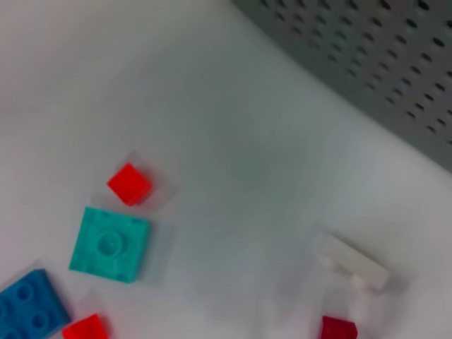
Input: I need the width of the block at 111,240.
Output: 1.3 inches
